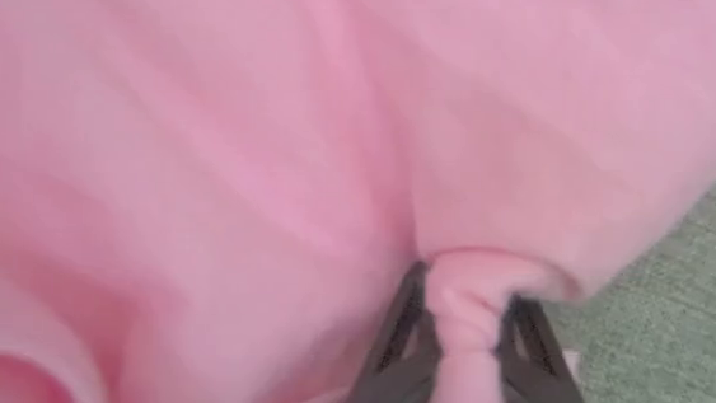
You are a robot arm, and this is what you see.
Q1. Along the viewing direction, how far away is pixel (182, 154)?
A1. 4 inches.

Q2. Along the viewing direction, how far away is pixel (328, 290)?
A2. 4 inches.

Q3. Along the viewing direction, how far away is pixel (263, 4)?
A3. 4 inches.

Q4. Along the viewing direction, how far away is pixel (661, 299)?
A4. 4 inches.

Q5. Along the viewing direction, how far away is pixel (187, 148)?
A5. 4 inches.

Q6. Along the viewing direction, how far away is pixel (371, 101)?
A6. 4 inches.

